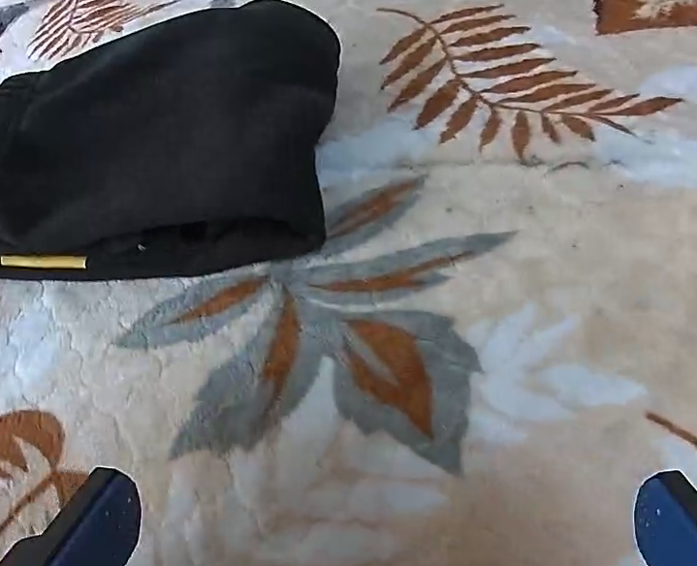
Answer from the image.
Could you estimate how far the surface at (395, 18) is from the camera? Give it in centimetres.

36.0

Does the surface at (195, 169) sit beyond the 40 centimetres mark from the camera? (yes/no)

No

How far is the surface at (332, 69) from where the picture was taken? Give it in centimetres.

30.1

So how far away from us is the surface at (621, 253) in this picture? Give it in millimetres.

226

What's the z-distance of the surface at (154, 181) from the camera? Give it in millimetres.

248

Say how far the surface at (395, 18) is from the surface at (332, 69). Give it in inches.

3.6

